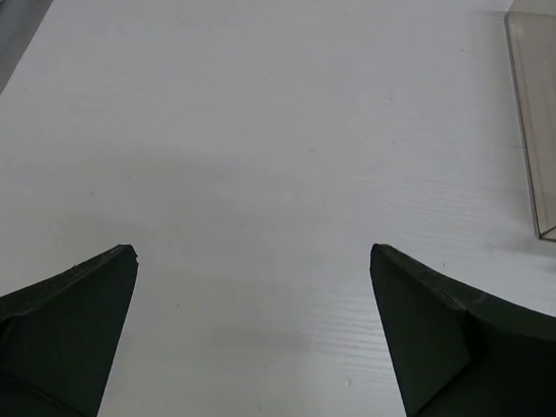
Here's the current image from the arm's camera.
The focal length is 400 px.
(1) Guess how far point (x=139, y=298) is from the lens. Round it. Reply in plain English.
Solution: Seen from the camera, point (x=139, y=298) lies at a depth of 9 in.
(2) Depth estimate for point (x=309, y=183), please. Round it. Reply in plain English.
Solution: The camera sees point (x=309, y=183) at a depth of 11 in.
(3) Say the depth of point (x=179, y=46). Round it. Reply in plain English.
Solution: Point (x=179, y=46) has a depth from the camera of 13 in.
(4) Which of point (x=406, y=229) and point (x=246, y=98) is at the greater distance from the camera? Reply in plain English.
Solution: Measured from the camera, the farther of point (x=406, y=229) and point (x=246, y=98) is point (x=246, y=98).
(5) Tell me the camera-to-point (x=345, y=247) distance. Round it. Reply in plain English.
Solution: The estimated depth of point (x=345, y=247) from the camera is 10 in.
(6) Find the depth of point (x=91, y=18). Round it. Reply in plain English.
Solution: The camera is separated from point (x=91, y=18) by 14 in.
